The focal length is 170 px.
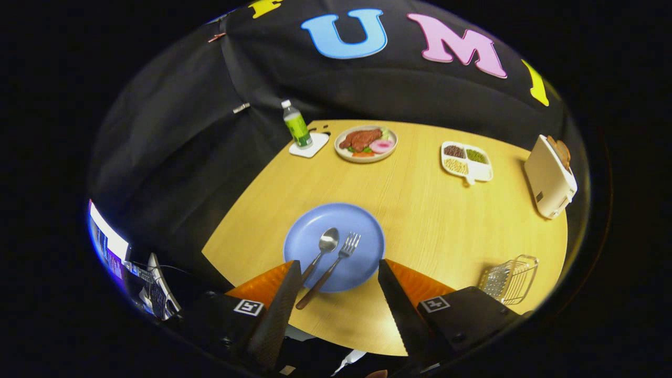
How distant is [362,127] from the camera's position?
596mm

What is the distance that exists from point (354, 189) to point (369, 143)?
8.04 inches

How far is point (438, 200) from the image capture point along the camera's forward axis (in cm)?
34.7

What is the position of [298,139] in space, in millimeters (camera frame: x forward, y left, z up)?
(586, 152, 235)

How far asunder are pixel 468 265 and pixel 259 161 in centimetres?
110.9

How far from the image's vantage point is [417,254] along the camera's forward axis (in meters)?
0.285

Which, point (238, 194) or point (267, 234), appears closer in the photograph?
point (267, 234)

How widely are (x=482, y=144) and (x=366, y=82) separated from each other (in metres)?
0.502

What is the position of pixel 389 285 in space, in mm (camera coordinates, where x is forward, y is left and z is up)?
(108, -36, -77)

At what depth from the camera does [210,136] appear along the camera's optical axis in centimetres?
65.7

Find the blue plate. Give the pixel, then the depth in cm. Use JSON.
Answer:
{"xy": [304, 238], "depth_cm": 35.6}

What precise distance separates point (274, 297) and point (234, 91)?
107.5cm

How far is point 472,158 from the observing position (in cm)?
38.3

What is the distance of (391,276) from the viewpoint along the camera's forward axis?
0.362 feet

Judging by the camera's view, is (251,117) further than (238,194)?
No

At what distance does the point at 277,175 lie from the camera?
56.1cm

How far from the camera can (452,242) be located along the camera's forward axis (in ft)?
0.906

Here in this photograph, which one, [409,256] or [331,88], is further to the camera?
[331,88]
